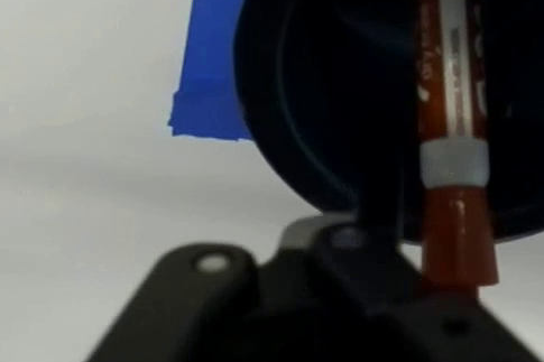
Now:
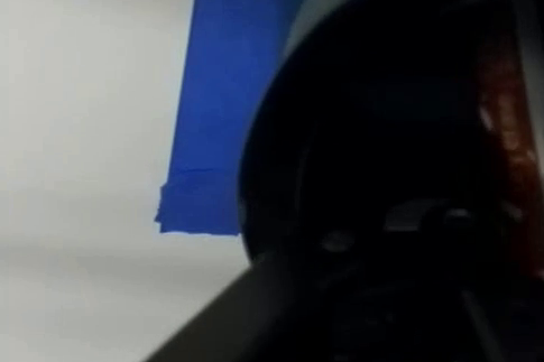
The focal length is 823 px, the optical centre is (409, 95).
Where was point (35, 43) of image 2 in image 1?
out of view
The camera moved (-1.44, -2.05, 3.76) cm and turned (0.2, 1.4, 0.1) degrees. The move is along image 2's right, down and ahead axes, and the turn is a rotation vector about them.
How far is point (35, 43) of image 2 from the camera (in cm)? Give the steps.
Same point in image 1: out of view, so can't triangulate
Depth by eye ≈ 22.1 cm
